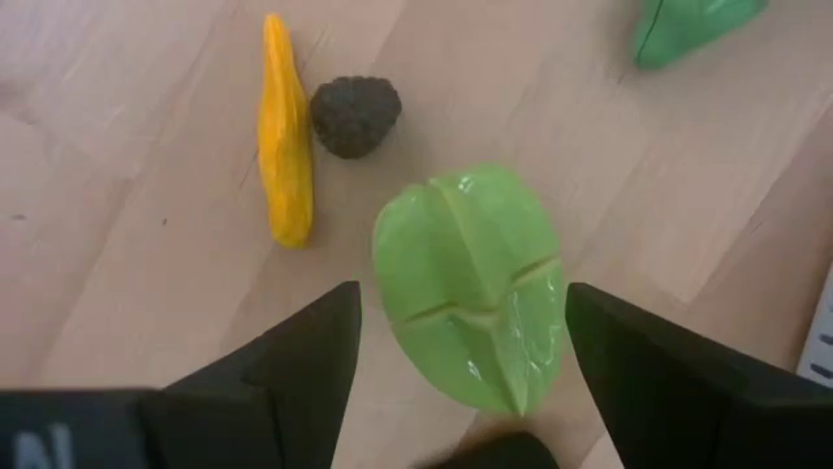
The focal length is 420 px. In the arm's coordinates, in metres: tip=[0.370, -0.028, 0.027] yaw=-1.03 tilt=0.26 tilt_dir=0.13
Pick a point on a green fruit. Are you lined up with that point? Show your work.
Green fruit: at (466, 261)
Where the gripper would land: (455, 303)
Gap right in the image ≈ 0.002 m
Gap up in the image ≈ 0.011 m
Image right, in the arm's axes = (cos(yaw), sin(yaw)) = (cos(-1.03), sin(-1.03)) = (0.515, -0.857)
Image up, in the arm's axes = (-sin(yaw), cos(yaw)) = (0.857, 0.515)
Move = gap right × image right + gap up × image up = 0.002 × (0.515, -0.857) + 0.011 × (0.857, 0.515) = (0.010, 0.004) m
Target = tip + move = (0.370, -0.028) + (0.010, 0.004) = (0.380, -0.024) m
Length of the move = √(0.010² + 0.004²) = 0.011 m
Lined up (within 0.02 m)? 0.011 < 0.02, so yes
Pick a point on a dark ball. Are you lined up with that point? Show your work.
Dark ball: at (357, 104)
Where the gripper would land: (455, 303)
Gap right in the image ≈ -0.025 m
Gap up in the image ≈ 0.052 m
Image right, in the arm's axes = (cos(yaw), sin(yaw)) = (cos(-1.03), sin(-1.03)) = (0.515, -0.857)
Image up, in the arm's axes = (-sin(yaw), cos(yaw)) = (0.857, 0.515)
Move = gap right × image right + gap up × image up = -0.025 × (0.515, -0.857) + 0.052 × (0.857, 0.515) = (0.032, 0.048) m
Target = tip + move = (0.370, -0.028) + (0.032, 0.048) = (0.402, 0.020) m
Length of the move = √(0.032² + 0.048²) = 0.058 m
Lined up (within 0.02 m)? 0.058 ≥ 0.02, so no
